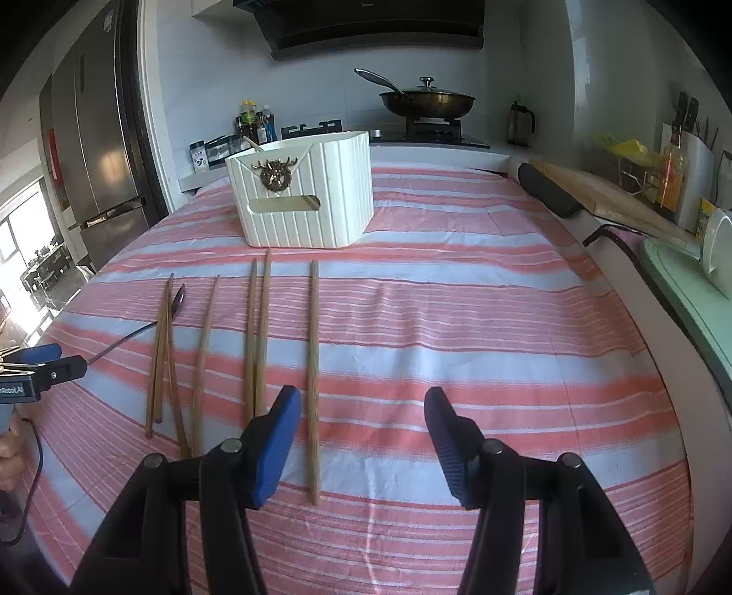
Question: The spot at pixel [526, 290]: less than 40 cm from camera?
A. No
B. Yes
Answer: B.

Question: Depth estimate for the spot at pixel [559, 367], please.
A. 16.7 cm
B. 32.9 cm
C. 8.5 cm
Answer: A.

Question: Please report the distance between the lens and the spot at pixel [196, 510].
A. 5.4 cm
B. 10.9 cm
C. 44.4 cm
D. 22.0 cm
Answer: B.

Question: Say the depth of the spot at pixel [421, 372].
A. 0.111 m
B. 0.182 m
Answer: B.

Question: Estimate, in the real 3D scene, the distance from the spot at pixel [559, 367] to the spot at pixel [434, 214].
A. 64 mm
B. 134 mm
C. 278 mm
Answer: C.

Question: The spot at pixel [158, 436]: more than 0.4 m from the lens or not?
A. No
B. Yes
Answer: A.

